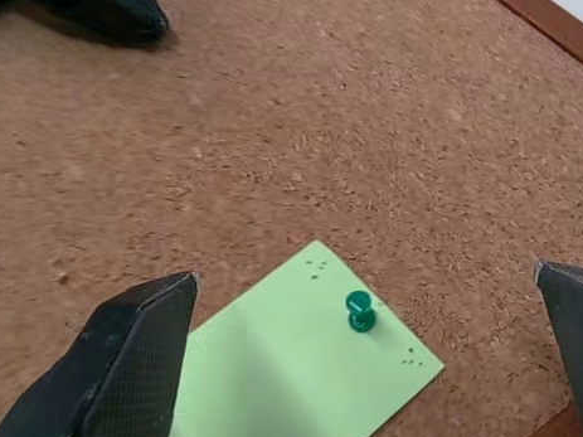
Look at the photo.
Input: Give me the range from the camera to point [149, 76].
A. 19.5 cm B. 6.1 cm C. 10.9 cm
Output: A
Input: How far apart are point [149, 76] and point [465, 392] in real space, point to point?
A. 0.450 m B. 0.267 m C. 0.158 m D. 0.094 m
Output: C
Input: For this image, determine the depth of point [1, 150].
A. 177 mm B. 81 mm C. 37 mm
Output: A
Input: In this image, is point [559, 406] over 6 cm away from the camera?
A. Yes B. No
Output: A
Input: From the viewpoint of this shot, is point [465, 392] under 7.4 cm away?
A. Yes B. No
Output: B
